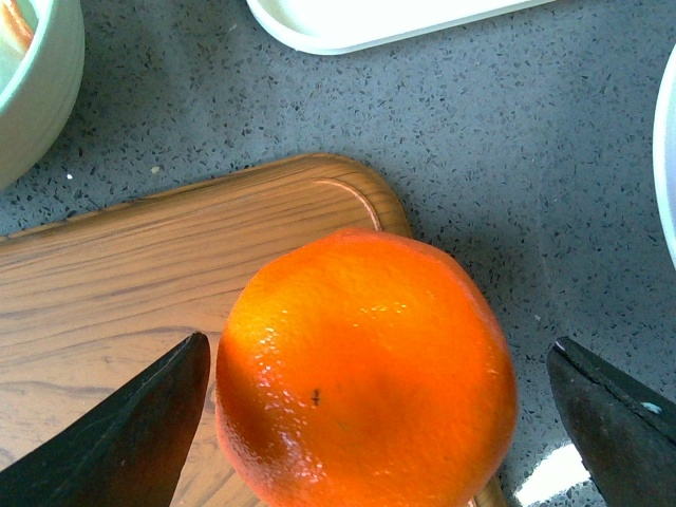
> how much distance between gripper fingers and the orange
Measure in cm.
2.1cm
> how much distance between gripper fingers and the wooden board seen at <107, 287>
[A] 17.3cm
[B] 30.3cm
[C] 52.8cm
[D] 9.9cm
[D]
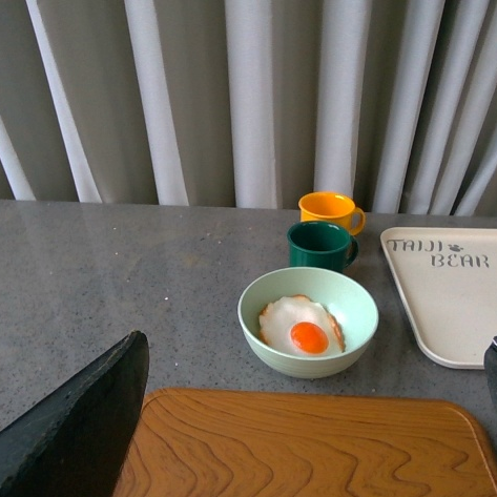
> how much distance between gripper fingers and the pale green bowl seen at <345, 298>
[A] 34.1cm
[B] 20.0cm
[A]
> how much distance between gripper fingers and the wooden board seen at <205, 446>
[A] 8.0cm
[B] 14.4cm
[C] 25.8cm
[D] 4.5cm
[C]
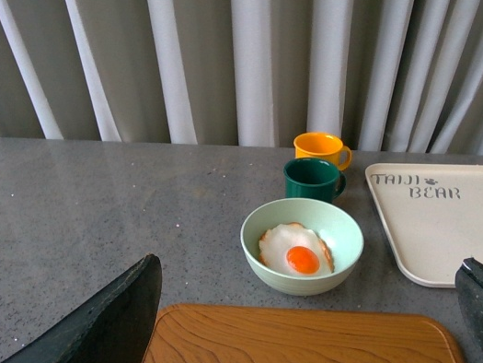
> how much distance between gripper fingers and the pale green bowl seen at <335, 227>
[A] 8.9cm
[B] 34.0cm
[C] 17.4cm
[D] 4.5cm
[B]
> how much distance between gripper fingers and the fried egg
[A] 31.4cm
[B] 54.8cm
[A]
